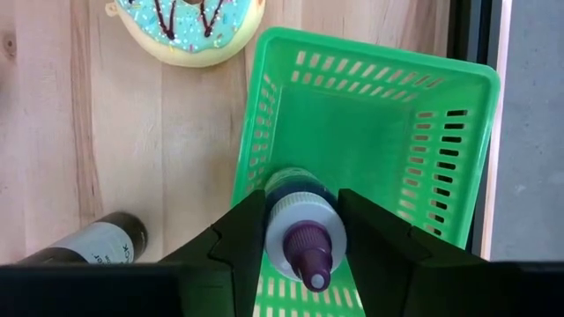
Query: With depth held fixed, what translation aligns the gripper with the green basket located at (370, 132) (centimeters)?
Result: About 4.8 centimetres to the right and 0.4 centimetres up.
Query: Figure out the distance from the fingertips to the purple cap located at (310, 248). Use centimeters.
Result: Around 3.0 centimetres, I'd say.
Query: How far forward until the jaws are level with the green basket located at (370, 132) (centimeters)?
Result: Roughly 8.4 centimetres.
